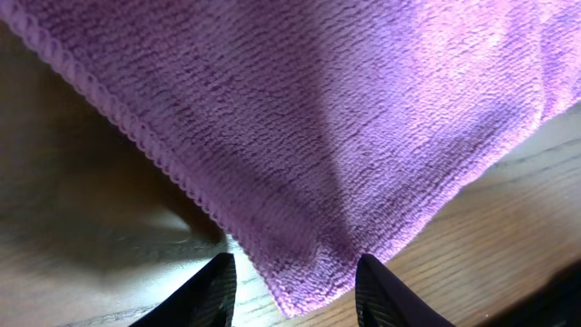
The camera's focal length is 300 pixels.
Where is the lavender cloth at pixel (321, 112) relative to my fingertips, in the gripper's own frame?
1.0 centimetres to the right, 4.5 centimetres up and 2.2 centimetres forward
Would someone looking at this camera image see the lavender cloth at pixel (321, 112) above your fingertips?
yes
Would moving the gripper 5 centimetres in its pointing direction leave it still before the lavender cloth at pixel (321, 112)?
no
